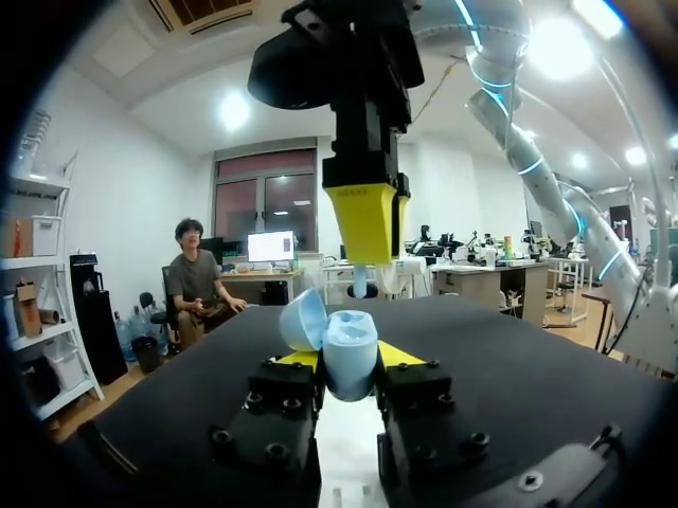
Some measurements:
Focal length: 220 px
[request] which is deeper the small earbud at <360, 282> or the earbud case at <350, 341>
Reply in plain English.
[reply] That would be the small earbud.
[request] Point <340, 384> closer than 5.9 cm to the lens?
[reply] nope
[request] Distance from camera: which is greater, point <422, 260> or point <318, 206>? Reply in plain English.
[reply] That would be point <318, 206>.
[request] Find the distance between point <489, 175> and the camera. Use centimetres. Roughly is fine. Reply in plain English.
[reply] 265 cm or so.
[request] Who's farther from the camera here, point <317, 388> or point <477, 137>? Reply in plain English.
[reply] Point <477, 137> is farther.
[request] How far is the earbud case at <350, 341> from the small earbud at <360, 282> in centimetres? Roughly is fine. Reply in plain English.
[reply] ~4 cm
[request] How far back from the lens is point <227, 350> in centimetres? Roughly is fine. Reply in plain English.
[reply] Roughly 33 cm.
